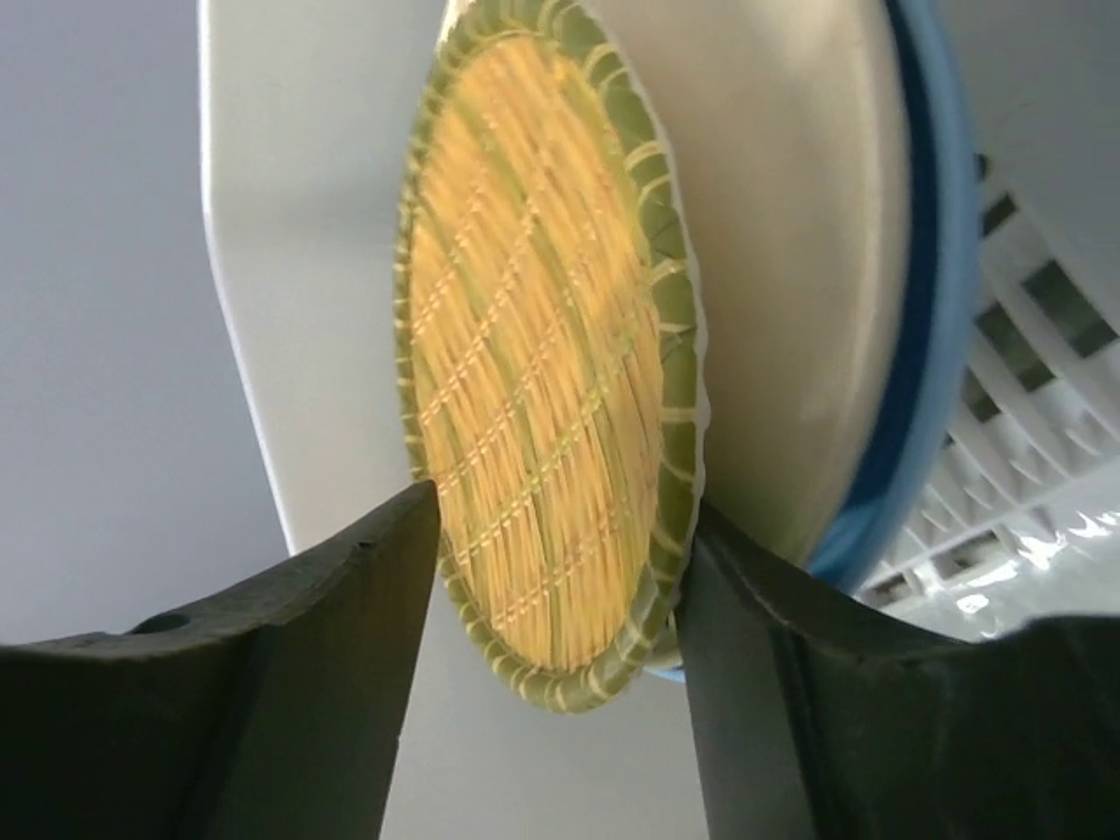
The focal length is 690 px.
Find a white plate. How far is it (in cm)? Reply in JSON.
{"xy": [788, 228], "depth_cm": 11.8}
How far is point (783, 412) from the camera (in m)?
0.123
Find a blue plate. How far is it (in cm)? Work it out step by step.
Pixel: (937, 263)
Edge pixels: (872, 569), (945, 37)
Size in pixels = √((945 - 872)² + (569 - 37)²) = 537 px
True size ≈ 9.0 cm
Depth = focal length × true size / size in pixels = 690 × 9.0 / 537 = 11.6 cm
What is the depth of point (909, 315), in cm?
11.0
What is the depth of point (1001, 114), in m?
0.167
